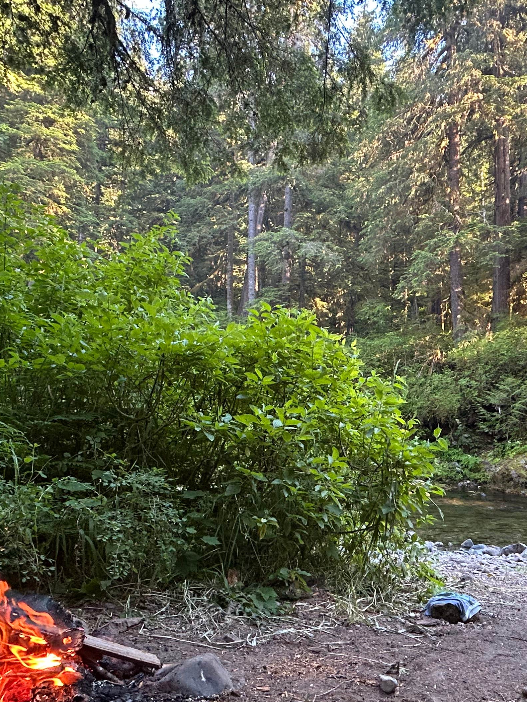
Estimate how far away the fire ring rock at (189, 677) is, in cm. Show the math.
Endpoints: (157, 689), (225, 668)
True span ~ 30.8 cm
Span in the image = sqrt((225 - 157)**2 + (689 - 668)**2) = 71 px
Focal length ~ 550 px
Depth = focal length * true span / span in the image = 550 * 30.8 / 71 = 238.6 cm
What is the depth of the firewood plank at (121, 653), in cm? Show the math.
Endpoints: (81, 644), (161, 662)
True span ~ 34.6 cm
Span in the image = sqrt((161 - 81)**2 + (662 - 644)**2) = 82 px
Depth = focal length * true span / span in the image = 550 * 34.6 / 82 = 232.1 cm
